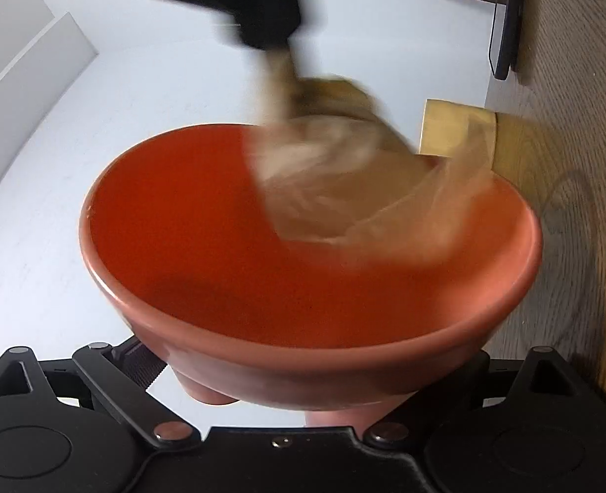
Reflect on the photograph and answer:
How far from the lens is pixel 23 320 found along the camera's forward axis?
0.869 m

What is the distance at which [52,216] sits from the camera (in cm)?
102.1

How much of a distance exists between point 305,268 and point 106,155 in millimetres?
1188

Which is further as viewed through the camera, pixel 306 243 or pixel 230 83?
pixel 230 83

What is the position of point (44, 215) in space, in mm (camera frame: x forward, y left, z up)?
(1034, 885, 102)

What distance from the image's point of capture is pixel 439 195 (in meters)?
0.134

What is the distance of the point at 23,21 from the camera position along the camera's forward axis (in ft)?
3.969

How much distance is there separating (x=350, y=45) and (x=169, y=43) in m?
0.803

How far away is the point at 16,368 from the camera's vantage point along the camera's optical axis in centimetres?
7.3

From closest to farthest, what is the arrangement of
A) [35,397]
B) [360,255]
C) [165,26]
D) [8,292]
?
[35,397], [360,255], [8,292], [165,26]

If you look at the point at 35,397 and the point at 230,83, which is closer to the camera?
the point at 35,397

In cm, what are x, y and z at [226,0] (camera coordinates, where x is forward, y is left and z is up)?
(10.3, 2.5, 8.3)

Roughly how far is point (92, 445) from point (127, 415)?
1.3 cm

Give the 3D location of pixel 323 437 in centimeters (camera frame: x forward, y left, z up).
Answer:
(6.2, -0.4, -3.5)

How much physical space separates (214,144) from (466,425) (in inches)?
5.31

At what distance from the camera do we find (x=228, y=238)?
145mm

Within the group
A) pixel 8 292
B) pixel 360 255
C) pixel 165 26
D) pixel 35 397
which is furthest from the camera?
pixel 165 26

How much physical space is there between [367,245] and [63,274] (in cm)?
105.1

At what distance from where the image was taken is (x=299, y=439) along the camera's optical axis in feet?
0.201

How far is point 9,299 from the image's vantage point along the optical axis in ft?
3.002

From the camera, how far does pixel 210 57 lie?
1.217 m

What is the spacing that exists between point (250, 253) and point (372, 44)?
1241 mm

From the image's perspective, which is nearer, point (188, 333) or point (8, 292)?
point (188, 333)
